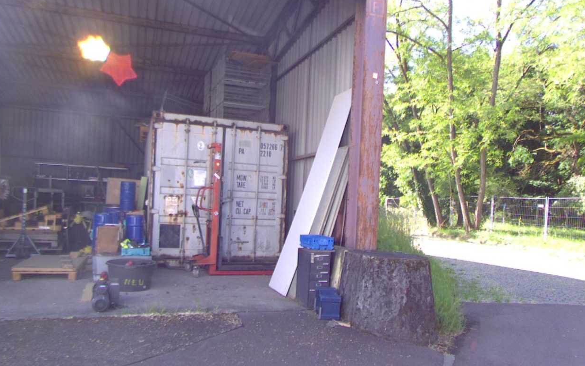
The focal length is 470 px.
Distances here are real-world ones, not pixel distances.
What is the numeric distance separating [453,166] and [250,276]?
56.8 ft

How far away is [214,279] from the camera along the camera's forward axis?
7.17m

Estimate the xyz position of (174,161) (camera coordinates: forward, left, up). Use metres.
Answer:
(8.14, 2.02, 0.35)

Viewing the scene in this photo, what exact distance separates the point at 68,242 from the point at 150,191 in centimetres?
267

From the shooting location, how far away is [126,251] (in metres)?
6.80

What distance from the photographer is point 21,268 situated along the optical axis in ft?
21.0

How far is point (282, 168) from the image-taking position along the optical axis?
28.7ft

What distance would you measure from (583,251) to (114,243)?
15097 millimetres

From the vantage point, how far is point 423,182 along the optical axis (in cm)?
2654

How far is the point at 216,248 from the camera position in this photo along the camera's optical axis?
24.9 ft

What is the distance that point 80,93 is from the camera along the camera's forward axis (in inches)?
649

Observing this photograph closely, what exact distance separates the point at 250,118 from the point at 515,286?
19.7 feet

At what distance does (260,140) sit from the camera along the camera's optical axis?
8.57 metres

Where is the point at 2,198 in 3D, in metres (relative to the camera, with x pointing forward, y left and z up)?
(10.72, 6.59, -0.34)

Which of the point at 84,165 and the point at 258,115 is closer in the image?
the point at 258,115

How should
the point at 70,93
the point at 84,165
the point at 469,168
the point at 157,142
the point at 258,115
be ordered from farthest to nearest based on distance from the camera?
the point at 469,168 > the point at 84,165 > the point at 70,93 > the point at 258,115 > the point at 157,142

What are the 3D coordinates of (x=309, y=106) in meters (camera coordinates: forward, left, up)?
(8.58, -0.30, 1.32)

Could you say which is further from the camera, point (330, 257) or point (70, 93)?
point (70, 93)

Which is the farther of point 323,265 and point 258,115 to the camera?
point 258,115

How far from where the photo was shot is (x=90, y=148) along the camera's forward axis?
1824 cm

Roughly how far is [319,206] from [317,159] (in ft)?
3.12

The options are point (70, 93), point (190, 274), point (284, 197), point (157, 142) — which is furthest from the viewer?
point (70, 93)

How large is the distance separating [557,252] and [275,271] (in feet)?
41.4
